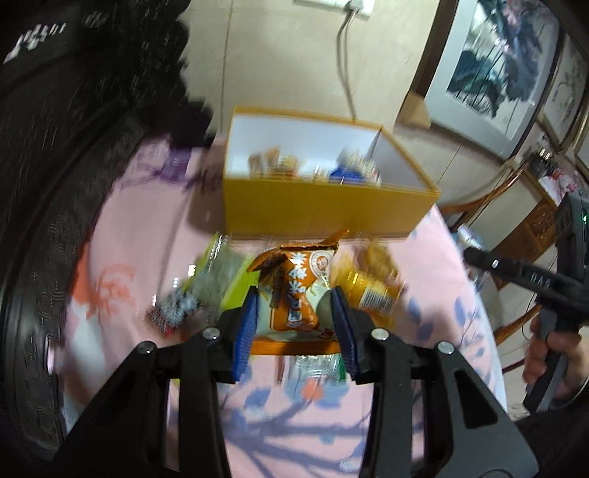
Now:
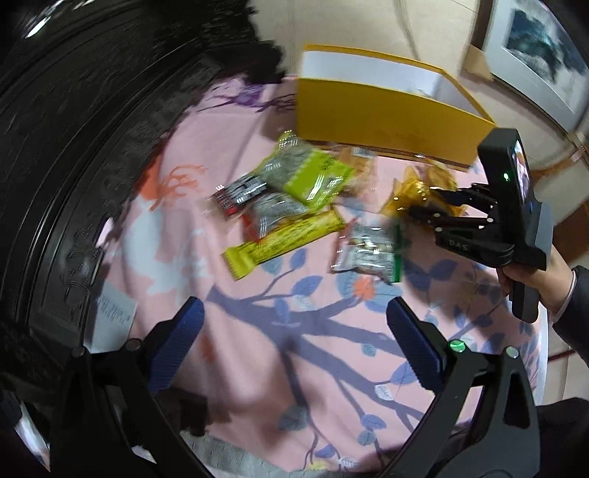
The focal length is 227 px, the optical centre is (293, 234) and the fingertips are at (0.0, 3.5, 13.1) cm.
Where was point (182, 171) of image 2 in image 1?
[111, 276]
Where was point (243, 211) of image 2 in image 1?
[181, 329]
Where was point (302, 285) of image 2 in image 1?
[253, 397]
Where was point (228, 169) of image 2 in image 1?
[158, 272]
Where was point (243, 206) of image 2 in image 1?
[179, 326]
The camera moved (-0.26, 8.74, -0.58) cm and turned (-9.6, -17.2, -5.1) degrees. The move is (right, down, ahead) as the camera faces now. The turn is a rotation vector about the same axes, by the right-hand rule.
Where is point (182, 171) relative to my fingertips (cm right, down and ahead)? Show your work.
In image 1: (111, 276)
Lens distortion: too large to triangulate
Depth ≈ 30.0 cm
Right of the camera ≈ -16.7 cm
Down from the camera ≈ -9.4 cm
From the fingertips = (right, down, depth) - fingertips = (-16.7, -9.4, 30.0) - (0.0, 3.5, 13.1) = (-16.7, -12.9, 16.9) cm
Would closing now pinch that exact spot? no
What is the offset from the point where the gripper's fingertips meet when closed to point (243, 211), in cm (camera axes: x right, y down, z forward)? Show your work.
In image 1: (181, 329)
Lens distortion: too large to triangulate
Depth ≈ 27.2 cm
Right of the camera = (x - centre x) × depth / focal length = (243 - 293) × 27.2 / 227 = -6.0 cm
Down from the camera = (y - centre y) × depth / focal length = (211 - 234) × 27.2 / 227 = -2.8 cm
From the fingertips = (right, down, depth) - fingertips = (-6.0, -2.8, 27.2) - (0.0, 3.5, 13.1) = (-6.0, -6.3, 14.1) cm
Would closing now pinch that exact spot? no
